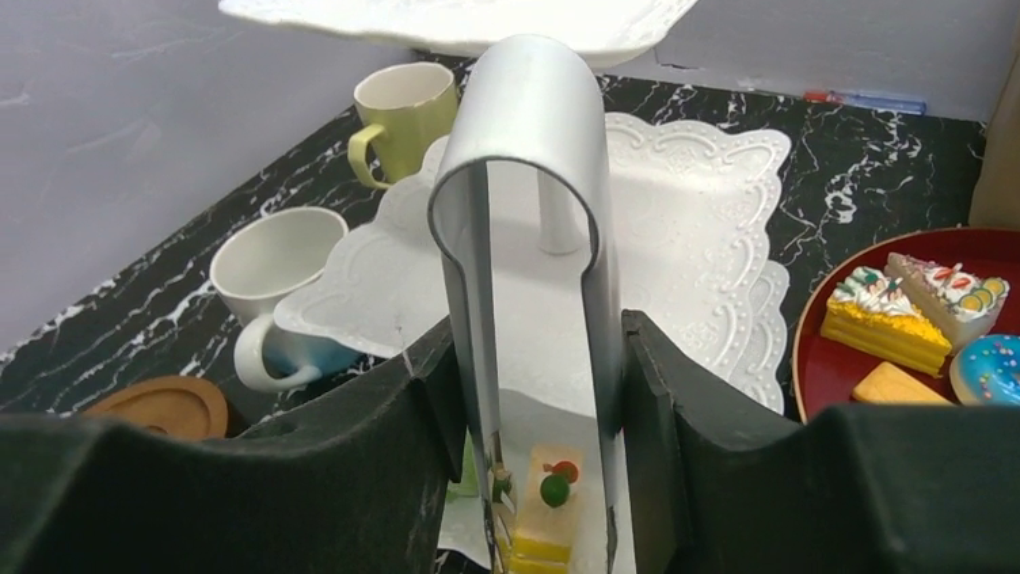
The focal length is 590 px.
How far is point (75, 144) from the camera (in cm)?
51.2
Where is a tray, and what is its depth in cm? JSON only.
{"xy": [1016, 255], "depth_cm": 42.0}
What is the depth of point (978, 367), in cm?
33.0
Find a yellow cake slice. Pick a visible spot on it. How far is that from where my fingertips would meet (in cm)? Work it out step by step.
Where the fingertips would meet: pixel (545, 324), depth ≈ 14.9 cm
Yellow cake slice: pixel (872, 322), depth ≈ 36.2 cm
Ahead = object depth - fingertip depth = 36.2 - 14.9 = 21.3 cm
Right of the fingertips ≈ 19.1 cm
Down from the fingertips ≈ 2.4 cm
Total distance = √(ahead² + right² + down²) = √(21.3² + 19.1² + 2.4²) = 28.7 cm
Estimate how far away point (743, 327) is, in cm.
22.8
